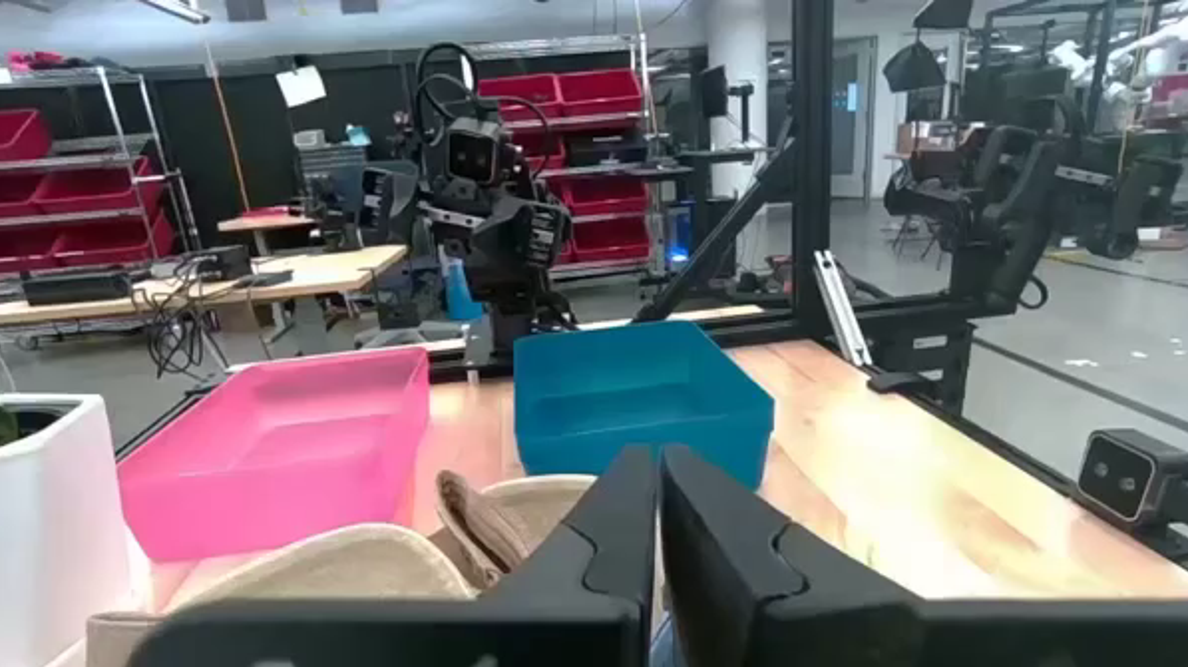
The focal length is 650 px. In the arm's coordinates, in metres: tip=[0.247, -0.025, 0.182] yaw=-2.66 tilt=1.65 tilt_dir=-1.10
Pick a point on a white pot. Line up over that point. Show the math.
White pot: at (42, 548)
Spot straight below the gripper: below the image
Offset right in the image ≈ -0.296 m
Offset up in the image ≈ 0.182 m
Image right, in the arm's axes = (cos(yaw), sin(yaw)) = (cos(-2.66), sin(-2.66)) = (-0.886, -0.463)
Image up, in the arm's axes = (-sin(yaw), cos(yaw)) = (0.463, -0.886)
Move = offset right · image right + offset up · image up = -0.296 · (-0.886, -0.463) + 0.182 · (0.463, -0.886) = (0.347, -0.024) m
Target = tip + move = (0.247, -0.025) + (0.347, -0.024) = (0.594, -0.049) m
Distance to move = √(0.347² + (-0.024)²) = 0.348 m
Lined up before moving (within 0.02 m)? 0.348 ≥ 0.02, so no
